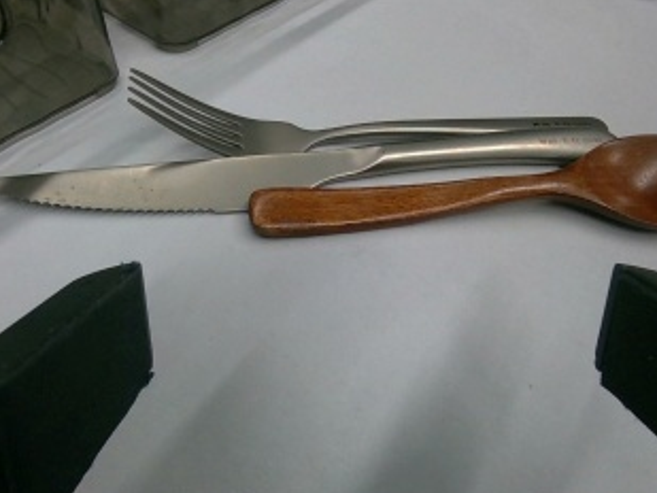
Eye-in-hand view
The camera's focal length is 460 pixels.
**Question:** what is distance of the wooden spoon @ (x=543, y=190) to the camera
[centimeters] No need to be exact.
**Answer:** The distance from the camera to the wooden spoon @ (x=543, y=190) is 16 cm.

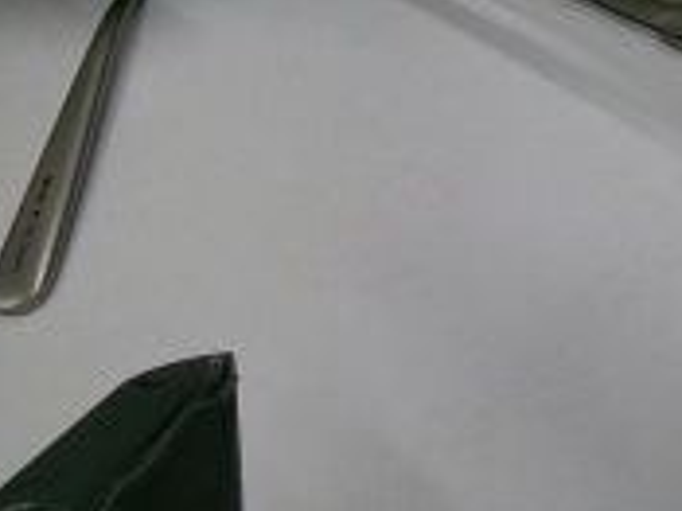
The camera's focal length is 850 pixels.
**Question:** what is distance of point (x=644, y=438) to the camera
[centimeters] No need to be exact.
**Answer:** The distance from the camera to point (x=644, y=438) is 14 cm.

